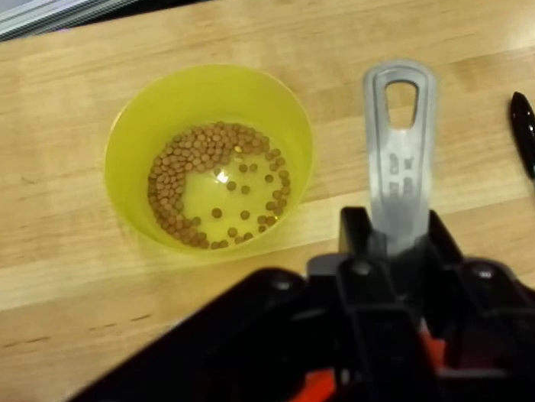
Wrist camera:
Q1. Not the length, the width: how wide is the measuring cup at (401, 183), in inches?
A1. Approximately 0.7 in.

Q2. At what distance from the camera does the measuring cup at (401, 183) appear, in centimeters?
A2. Approximately 14.8 cm.

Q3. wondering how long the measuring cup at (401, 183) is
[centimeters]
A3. It comes to about 5.1 cm.

